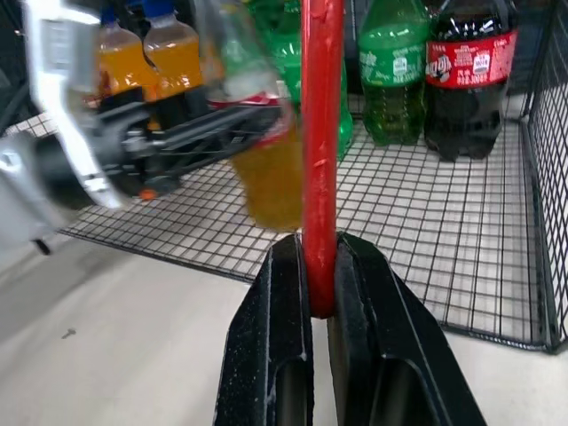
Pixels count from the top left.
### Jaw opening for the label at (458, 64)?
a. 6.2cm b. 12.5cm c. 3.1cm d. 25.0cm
c

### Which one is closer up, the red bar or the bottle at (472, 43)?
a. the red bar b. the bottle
a

